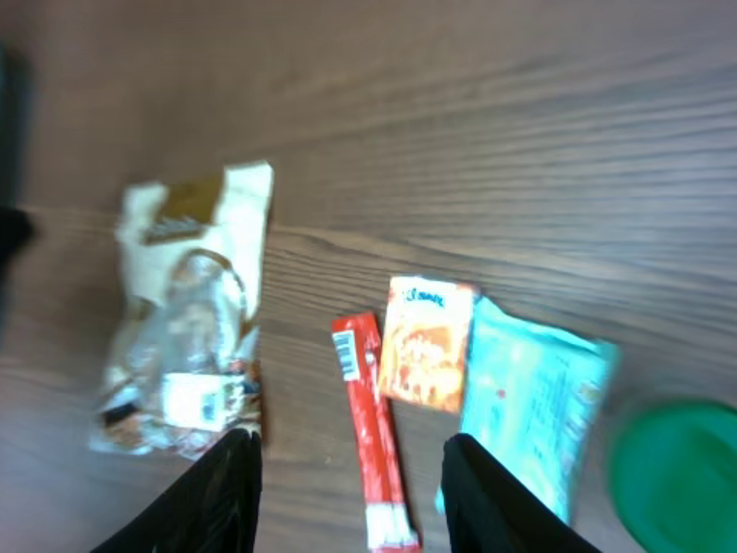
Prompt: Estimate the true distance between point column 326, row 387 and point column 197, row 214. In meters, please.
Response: 0.182 metres

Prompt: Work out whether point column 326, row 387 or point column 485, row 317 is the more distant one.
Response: point column 326, row 387

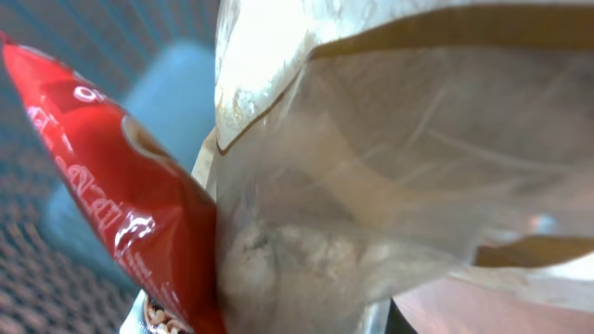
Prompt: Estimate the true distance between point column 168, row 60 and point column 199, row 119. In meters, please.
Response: 0.119 metres

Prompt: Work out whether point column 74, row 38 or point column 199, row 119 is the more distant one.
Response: point column 199, row 119

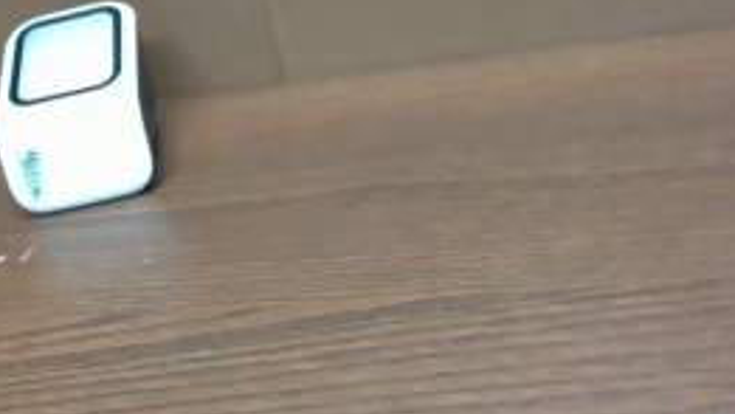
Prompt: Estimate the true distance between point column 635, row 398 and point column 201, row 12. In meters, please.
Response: 0.402 metres

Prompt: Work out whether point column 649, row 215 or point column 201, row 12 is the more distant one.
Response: point column 201, row 12

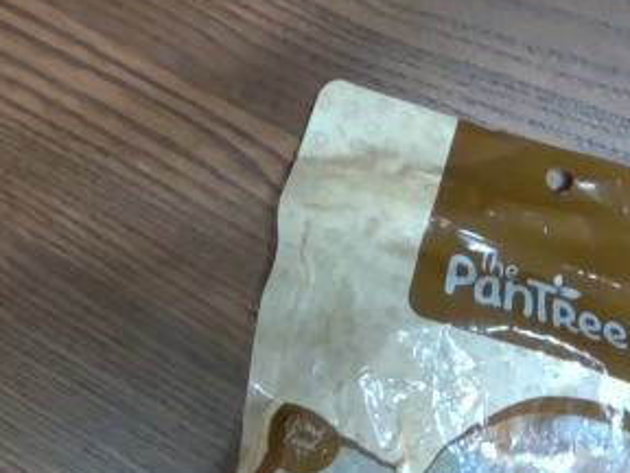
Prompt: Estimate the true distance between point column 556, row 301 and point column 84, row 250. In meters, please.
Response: 0.148 metres

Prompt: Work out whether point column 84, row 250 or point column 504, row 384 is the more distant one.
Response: point column 84, row 250

